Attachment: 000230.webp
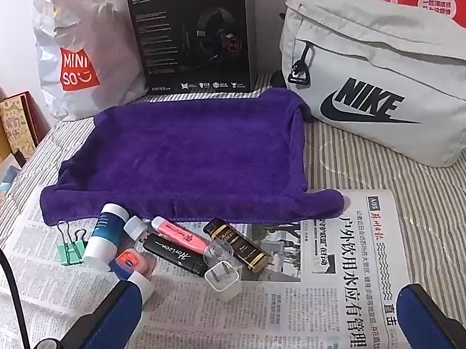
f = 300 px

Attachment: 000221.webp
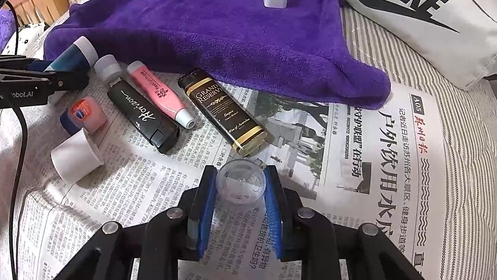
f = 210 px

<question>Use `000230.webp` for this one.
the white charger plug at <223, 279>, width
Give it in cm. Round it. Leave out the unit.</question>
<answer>3</answer>
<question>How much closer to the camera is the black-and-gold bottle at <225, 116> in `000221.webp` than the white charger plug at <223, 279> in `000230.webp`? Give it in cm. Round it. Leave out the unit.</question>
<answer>13</answer>
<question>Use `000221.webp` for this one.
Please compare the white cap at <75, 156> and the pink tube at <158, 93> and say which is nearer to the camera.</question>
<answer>white cap</answer>
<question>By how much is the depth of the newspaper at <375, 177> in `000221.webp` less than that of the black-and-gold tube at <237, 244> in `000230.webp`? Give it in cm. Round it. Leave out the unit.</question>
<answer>19</answer>
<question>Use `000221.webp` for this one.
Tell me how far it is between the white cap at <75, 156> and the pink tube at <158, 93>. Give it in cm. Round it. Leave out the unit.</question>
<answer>8</answer>
